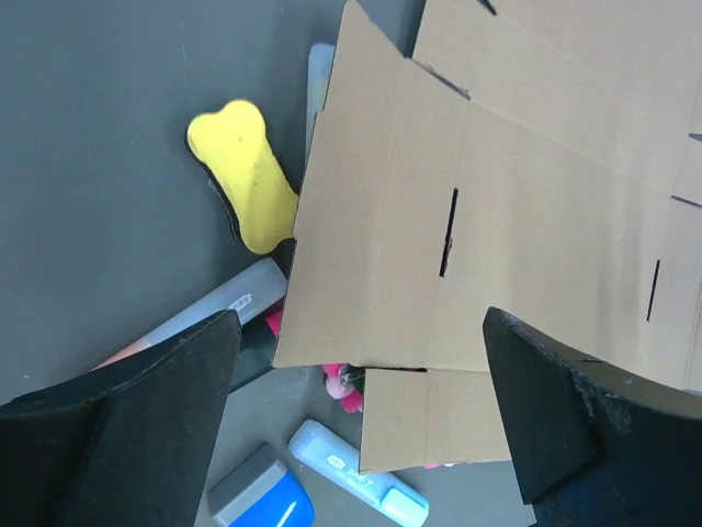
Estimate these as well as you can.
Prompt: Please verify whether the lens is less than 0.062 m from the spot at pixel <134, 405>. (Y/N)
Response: N

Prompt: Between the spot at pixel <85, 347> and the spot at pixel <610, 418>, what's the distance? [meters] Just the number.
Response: 0.214

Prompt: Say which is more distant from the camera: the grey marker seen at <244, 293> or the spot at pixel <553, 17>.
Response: spot at pixel <553, 17>

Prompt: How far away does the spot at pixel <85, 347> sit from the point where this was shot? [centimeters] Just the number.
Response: 20.0

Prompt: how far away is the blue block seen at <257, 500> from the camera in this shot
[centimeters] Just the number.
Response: 22.7

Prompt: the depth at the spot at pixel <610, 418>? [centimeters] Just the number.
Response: 7.3

